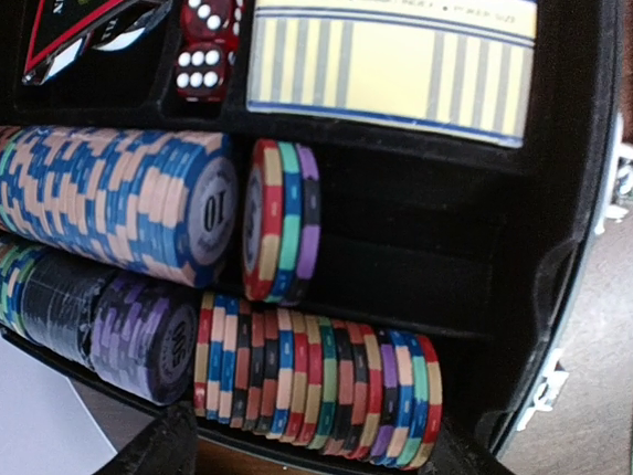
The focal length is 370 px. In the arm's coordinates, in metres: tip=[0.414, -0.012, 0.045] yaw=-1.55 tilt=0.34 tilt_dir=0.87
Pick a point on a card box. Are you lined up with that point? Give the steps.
Card box: at (391, 42)
Spot straight below the gripper: (304, 422)
Offset right in the picture ≈ 0.020 m
Offset up in the picture ≈ 0.096 m
Picture right, in the arm's axes = (cos(yaw), sin(yaw)) = (cos(-1.55), sin(-1.55)) = (0.021, -1.000)
Picture up, in the arm's axes = (-sin(yaw), cos(yaw)) = (1.000, 0.021)
Move = offset right × picture right + offset up × picture up = 0.020 × (0.021, -1.000) + 0.096 × (1.000, 0.021) = (0.096, -0.018) m
Target = tip + move = (0.414, -0.012) + (0.096, -0.018) = (0.510, -0.030) m
Length of the move = √(0.096² + (-0.018)²) = 0.098 m
Lined up (within 0.02 m)? 0.098 ≥ 0.02, so no
